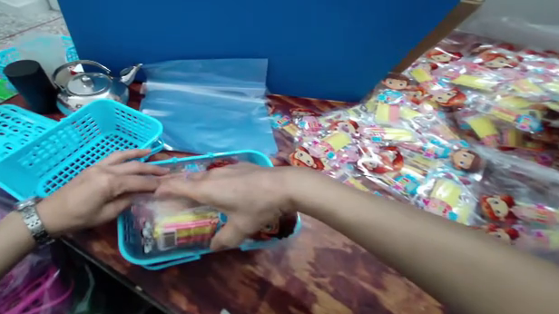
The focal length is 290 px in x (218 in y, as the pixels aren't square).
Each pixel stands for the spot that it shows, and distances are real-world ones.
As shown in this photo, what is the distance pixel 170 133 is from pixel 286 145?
0.703 ft

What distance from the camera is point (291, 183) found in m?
0.269

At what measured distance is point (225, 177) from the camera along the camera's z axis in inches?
11.36

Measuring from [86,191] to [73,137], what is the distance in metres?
0.211

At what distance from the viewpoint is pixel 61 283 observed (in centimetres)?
43.9

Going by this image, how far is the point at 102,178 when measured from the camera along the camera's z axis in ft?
0.865

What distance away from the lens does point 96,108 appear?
39.2 centimetres

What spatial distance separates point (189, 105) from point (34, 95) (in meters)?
0.292

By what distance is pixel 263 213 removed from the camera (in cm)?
27.7

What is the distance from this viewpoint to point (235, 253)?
0.441 m

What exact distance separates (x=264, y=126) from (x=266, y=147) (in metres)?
0.057

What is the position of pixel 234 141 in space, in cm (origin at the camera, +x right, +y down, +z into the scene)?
(-7.7, -3.3, 53.1)

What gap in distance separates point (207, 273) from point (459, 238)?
0.955 feet

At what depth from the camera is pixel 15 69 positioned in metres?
0.338

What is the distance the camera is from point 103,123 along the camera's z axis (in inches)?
16.90

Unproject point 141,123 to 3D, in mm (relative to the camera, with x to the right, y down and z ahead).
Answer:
(-213, -61, 423)

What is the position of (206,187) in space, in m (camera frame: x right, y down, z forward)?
(-0.068, 0.039, 0.284)
